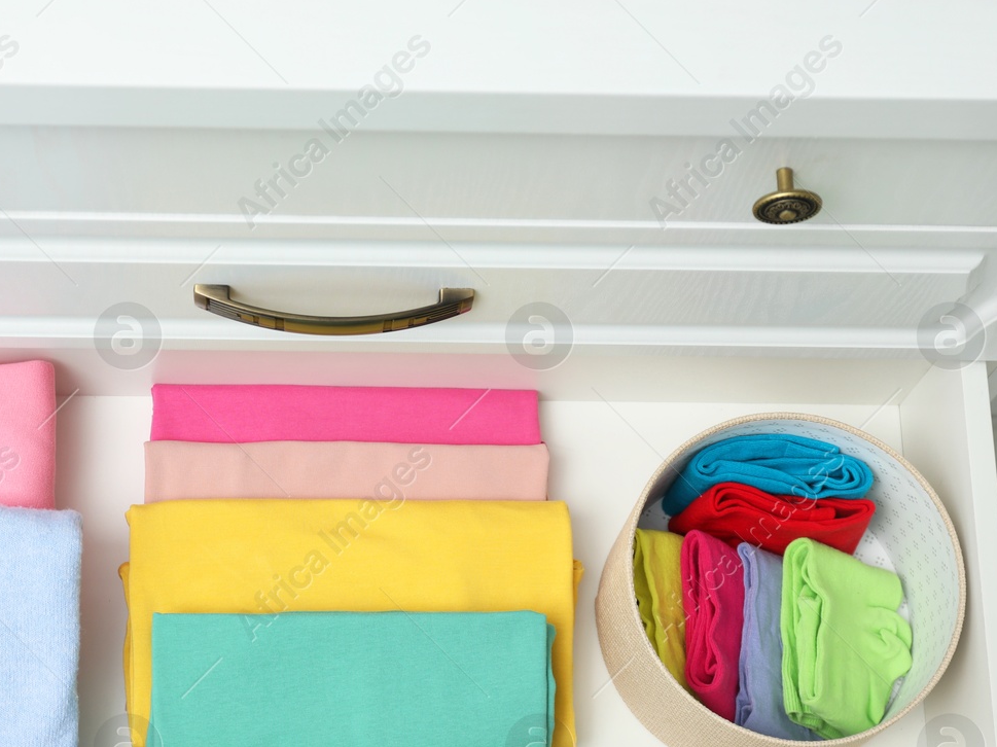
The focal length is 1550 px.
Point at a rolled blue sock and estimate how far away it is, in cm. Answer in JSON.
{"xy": [770, 470], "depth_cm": 83.1}
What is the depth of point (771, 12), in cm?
61.3
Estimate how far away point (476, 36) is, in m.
0.604
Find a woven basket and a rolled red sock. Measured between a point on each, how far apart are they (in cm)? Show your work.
Woven basket: pixel (883, 545), depth: about 85.7 cm
Rolled red sock: pixel (775, 518), depth: about 82.7 cm
Gap across the image: about 7.0 cm
Depth gap = 85.7 - 82.7 = 3.0 cm
Total distance = sqrt(gap across the image^2 + depth gap^2) = sqrt(7.0^2 + 3.0^2) = 7.6 cm
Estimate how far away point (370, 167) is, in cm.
64.5
